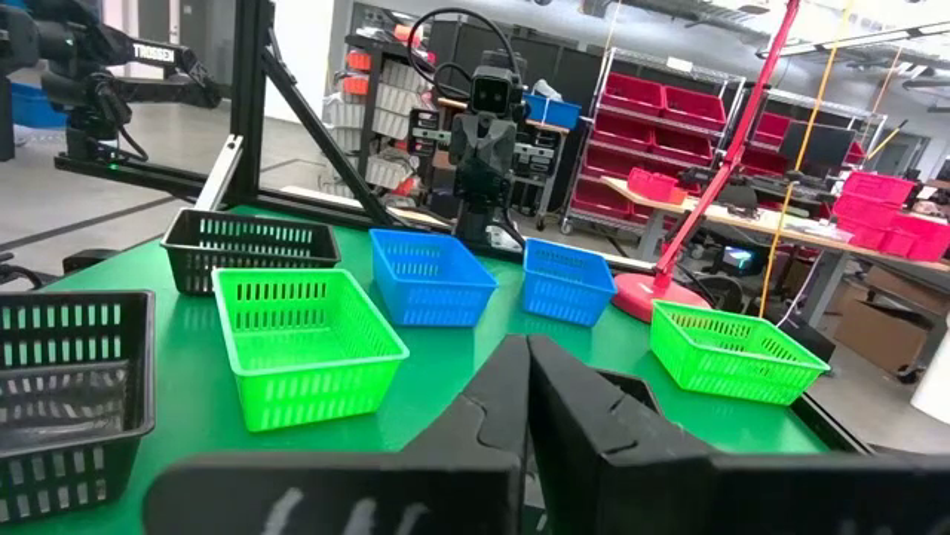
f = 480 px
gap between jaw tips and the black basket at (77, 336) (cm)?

35.0

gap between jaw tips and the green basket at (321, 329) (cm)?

36.4

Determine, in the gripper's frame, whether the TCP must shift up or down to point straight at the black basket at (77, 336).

down

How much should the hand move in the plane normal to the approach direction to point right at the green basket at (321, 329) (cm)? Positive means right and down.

(-15.3, 14.8)

